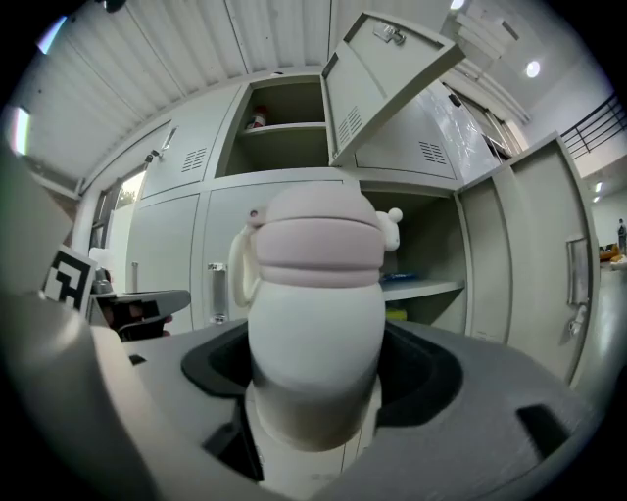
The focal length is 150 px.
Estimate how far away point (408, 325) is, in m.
0.080
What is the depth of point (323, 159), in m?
0.475
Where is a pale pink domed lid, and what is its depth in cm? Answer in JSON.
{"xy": [318, 235], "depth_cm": 6.6}
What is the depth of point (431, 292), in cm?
27.4
